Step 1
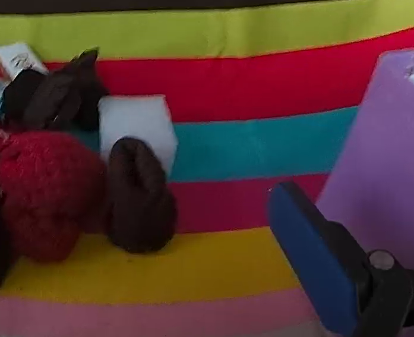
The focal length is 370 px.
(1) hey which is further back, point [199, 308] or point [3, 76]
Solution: point [3, 76]
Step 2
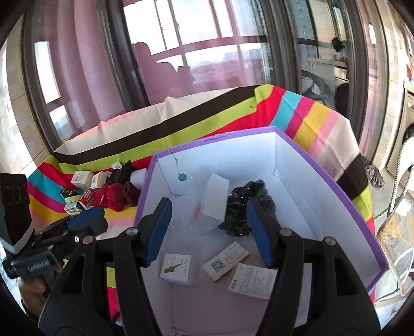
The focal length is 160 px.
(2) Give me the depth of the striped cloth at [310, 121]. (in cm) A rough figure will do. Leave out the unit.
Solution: 23
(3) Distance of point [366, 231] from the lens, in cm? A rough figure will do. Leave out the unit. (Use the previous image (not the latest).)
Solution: 16
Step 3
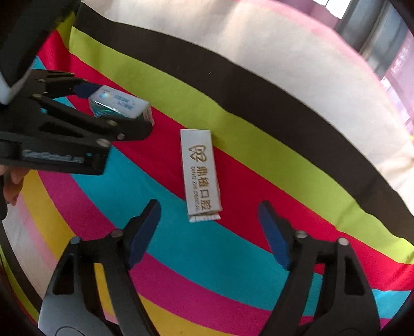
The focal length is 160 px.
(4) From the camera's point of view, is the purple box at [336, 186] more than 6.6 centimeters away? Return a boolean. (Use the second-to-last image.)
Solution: true
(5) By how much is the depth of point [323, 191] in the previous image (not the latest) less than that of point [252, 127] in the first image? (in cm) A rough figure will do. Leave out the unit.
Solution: 12
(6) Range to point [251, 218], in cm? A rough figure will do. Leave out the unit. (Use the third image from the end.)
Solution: 22
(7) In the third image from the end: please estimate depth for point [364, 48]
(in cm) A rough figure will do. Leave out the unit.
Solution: 33
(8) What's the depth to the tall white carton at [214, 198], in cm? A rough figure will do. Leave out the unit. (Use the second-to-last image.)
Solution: 23
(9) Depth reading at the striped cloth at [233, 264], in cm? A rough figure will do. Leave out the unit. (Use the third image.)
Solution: 14
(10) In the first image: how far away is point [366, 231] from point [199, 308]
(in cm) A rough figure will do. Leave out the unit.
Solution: 9
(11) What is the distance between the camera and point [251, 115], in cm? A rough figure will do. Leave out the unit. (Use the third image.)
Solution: 15
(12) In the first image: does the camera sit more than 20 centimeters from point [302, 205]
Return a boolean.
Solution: false
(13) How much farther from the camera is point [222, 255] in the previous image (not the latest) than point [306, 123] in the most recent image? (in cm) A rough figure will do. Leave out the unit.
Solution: 8
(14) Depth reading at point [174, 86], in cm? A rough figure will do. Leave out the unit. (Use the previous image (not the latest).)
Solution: 48
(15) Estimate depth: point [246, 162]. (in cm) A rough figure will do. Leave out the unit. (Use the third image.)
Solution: 18
